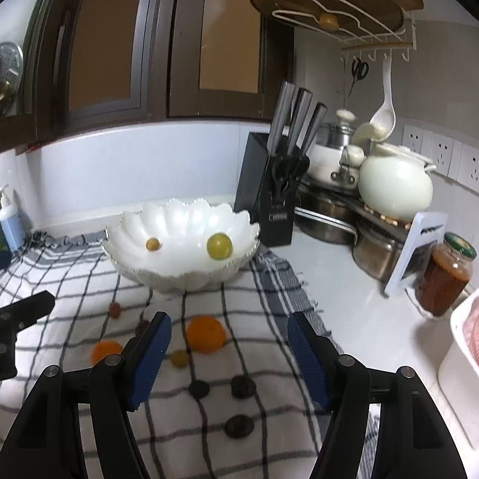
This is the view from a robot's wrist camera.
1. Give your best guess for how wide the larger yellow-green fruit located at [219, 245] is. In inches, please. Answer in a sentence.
Side to side, the width of the larger yellow-green fruit located at [219, 245] is about 1.8 in.
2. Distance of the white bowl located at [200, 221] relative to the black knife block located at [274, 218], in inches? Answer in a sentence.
The Euclidean distance from the black knife block located at [274, 218] to the white bowl located at [200, 221] measures 6.3 in.
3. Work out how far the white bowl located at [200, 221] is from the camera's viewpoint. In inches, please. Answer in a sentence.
From where the picture was taken, the white bowl located at [200, 221] is about 19.4 in away.
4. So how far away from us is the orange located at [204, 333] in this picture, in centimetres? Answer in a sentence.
From the lens, the orange located at [204, 333] is about 24.4 cm away.
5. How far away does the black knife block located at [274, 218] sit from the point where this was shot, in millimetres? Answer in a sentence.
The black knife block located at [274, 218] is at a depth of 443 mm.
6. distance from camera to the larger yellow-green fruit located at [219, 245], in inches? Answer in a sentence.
From the viewpoint of this photo, the larger yellow-green fruit located at [219, 245] is 15.6 in away.
